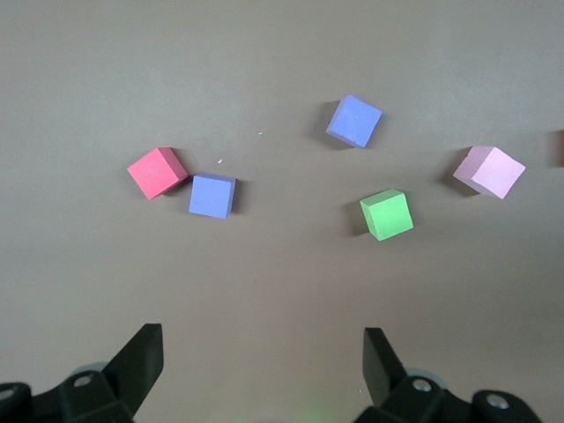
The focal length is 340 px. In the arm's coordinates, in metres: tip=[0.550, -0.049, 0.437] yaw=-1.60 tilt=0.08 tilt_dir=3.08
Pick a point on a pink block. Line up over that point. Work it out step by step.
Pink block: pixel (157, 171)
Where the gripper would land: (279, 209)
Offset right in the picture ≈ -0.186 m
Offset up in the picture ≈ 0.073 m
Picture right, in the arm's axes = (cos(yaw), sin(yaw)) = (cos(-1.60), sin(-1.60)) = (-0.029, -1.000)
Picture up, in the arm's axes = (-sin(yaw), cos(yaw)) = (1.000, -0.029)
Move = offset right * picture right + offset up * picture up = -0.186 * (-0.029, -1.000) + 0.073 * (1.000, -0.029) = (0.078, 0.184) m
Goal = tip + move = (0.550, -0.049) + (0.078, 0.184) = (0.628, 0.135) m
Distance to move = sqrt(0.078^2 + 0.184^2) = 0.200 m
Lined up already (within 0.02 m)? 0.200 >= 0.02, so no
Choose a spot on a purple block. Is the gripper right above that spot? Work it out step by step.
Purple block: pixel (355, 119)
Where the gripper would land: (279, 209)
Offset right in the picture ≈ 0.119 m
Offset up in the picture ≈ 0.143 m
Picture right, in the arm's axes = (cos(yaw), sin(yaw)) = (cos(-1.60), sin(-1.60)) = (-0.029, -1.000)
Picture up, in the arm's axes = (-sin(yaw), cos(yaw)) = (1.000, -0.029)
Move = offset right * picture right + offset up * picture up = 0.119 * (-0.029, -1.000) + 0.143 * (1.000, -0.029) = (0.140, -0.123) m
Goal = tip + move = (0.550, -0.049) + (0.140, -0.123) = (0.690, -0.172) m
Distance to move = sqrt(0.140^2 + (-0.123)^2) = 0.186 m
Lined up (within 0.02 m)? 0.186 >= 0.02, so no
